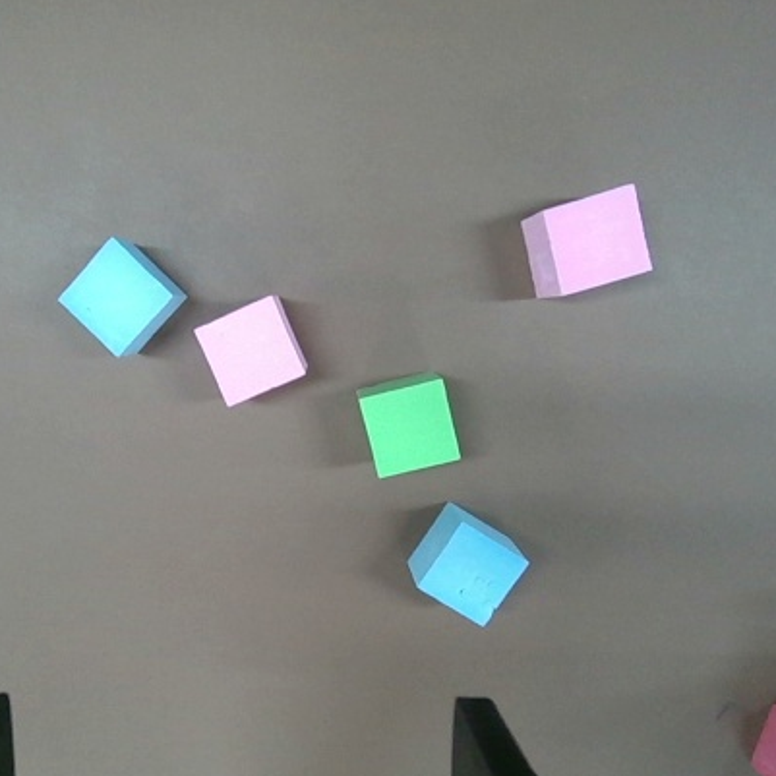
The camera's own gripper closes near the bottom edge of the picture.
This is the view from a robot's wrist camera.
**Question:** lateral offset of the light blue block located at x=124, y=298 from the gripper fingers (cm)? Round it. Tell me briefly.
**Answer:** Around 10 centimetres to the left.

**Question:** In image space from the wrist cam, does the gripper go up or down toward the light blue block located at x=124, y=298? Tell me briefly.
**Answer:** Up, in its own frame.

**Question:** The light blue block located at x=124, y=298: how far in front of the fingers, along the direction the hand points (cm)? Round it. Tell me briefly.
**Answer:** Around 38 centimetres forward.

